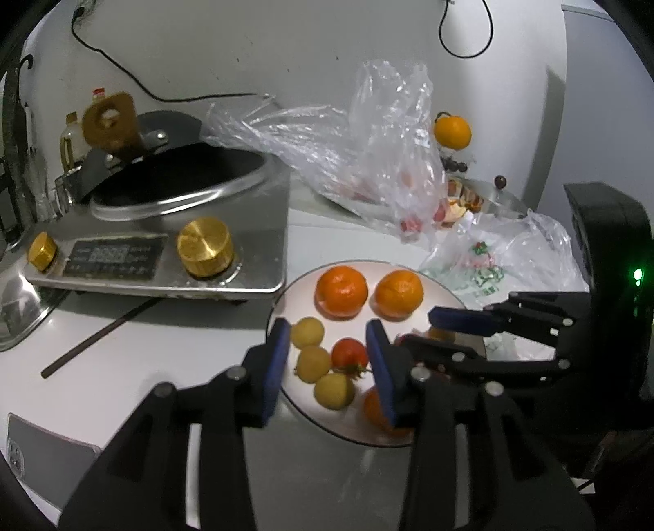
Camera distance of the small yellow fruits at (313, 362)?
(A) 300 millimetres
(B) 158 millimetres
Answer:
(B)
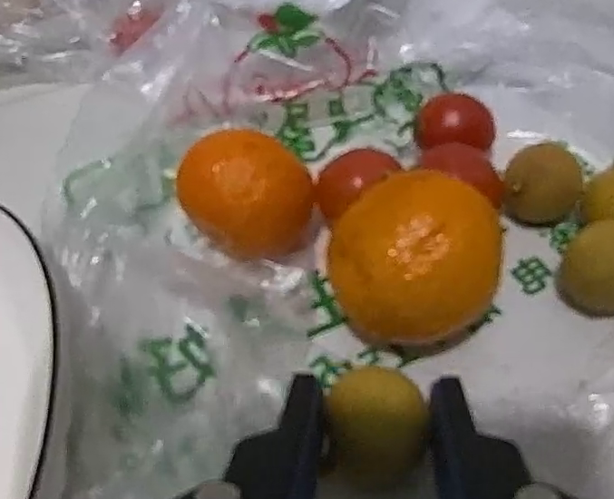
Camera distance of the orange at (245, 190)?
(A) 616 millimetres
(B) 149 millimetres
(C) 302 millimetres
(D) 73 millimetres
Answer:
(B)
